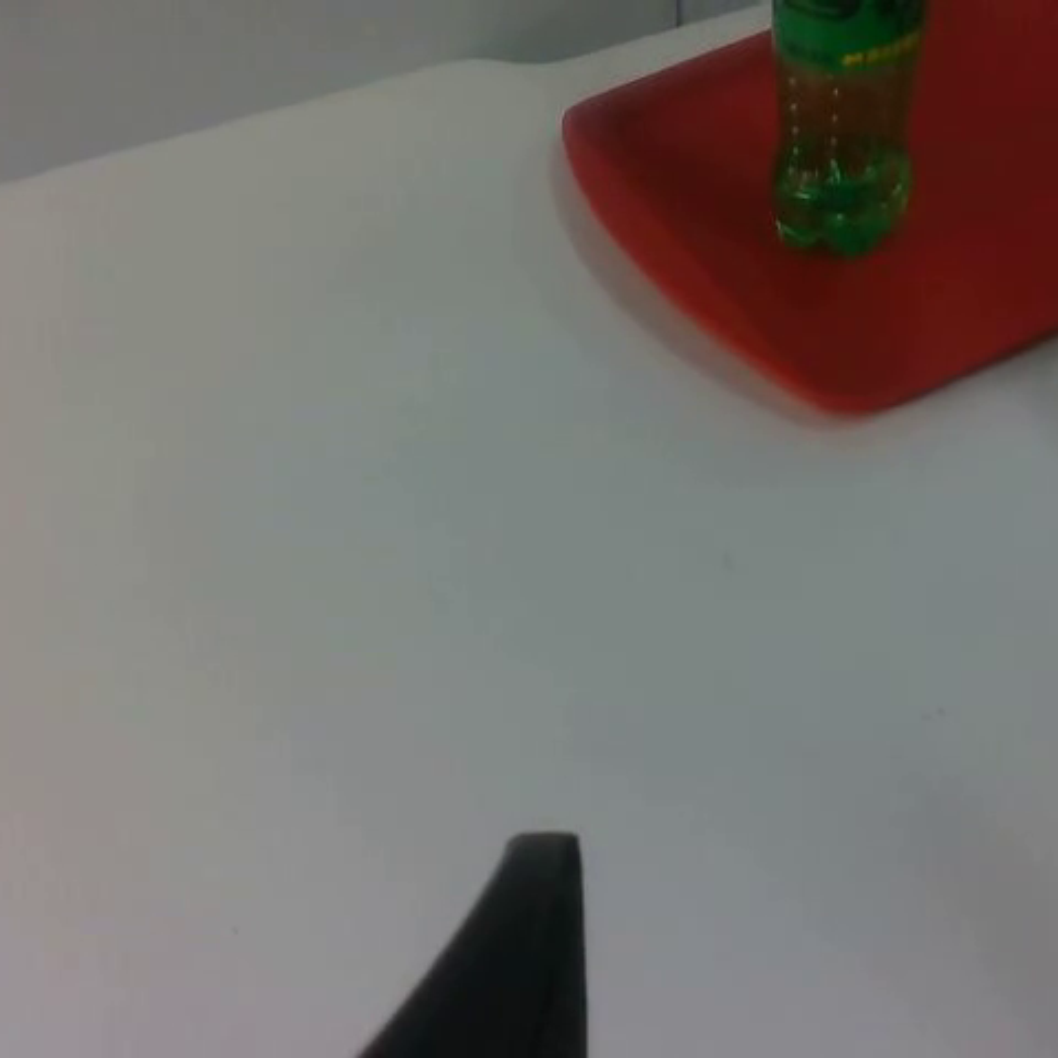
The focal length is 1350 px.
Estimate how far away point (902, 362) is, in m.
0.562
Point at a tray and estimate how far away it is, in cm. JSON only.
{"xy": [1003, 263], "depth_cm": 59.9}
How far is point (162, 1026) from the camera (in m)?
0.410
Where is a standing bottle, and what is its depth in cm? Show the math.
Pixel: (847, 133)
Endpoints: (779, 127), (907, 127)
Size in pixels = 907 - 779 = 128 px
Real size ~ 5.3 cm
Depth = focal length * real size / size in pixels = 1350 * 5.3 / 128 = 55.9 cm
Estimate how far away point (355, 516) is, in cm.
53.6
